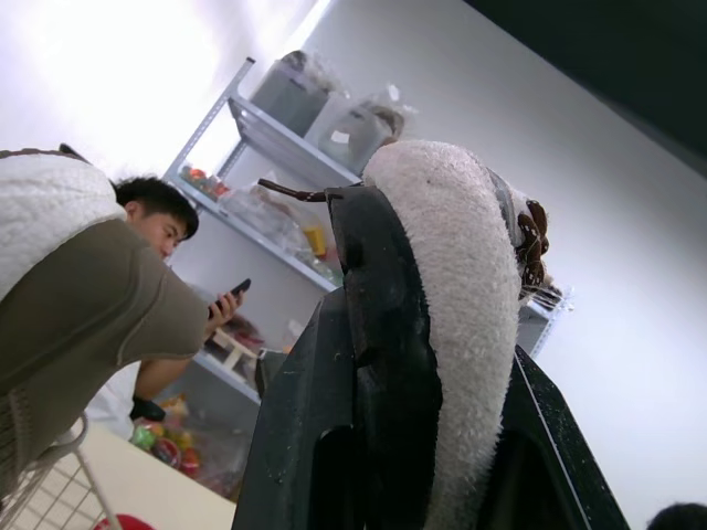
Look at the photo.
Tell me the distance between the surface at [394, 117] and the surface at [141, 255]. Round it.
Answer: Roughly 159 centimetres in a straight line.
how far away is the surface at [48, 457] from the camera in this shot
Round it.
Answer: 19 centimetres from the camera.
Distance from the surface at [48, 350] to the surface at [48, 457]? Round it.
Answer: 6 centimetres
What's the spatial distance between the surface at [40, 445] and the surface at [452, 195]? Round it.
Answer: About 20 centimetres apart.
From the camera, how far is the surface at [40, 445]? Round it.
Answer: I'd estimate 18 centimetres.
Let me know the depth of the surface at [394, 117]. Round it.
Answer: It's about 167 centimetres away.
